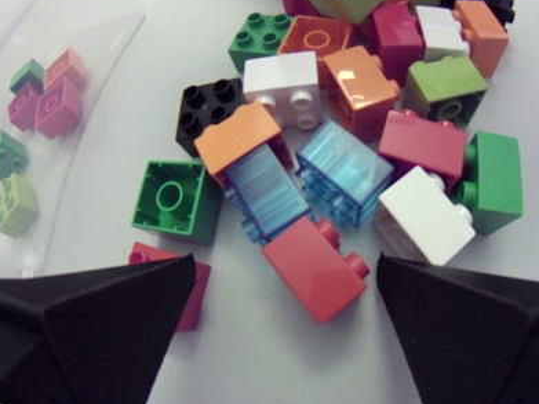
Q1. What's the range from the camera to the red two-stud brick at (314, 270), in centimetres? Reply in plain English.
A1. In camera coordinates, the red two-stud brick at (314, 270) has a depth of 9.6 centimetres.

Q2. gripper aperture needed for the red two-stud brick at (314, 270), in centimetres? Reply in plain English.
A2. The red two-stud brick at (314, 270) has a width of 1.9 centimetres.

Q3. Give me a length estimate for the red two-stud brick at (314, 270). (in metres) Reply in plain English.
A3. Along its longest axis, the red two-stud brick at (314, 270) measures 0.031 metres.

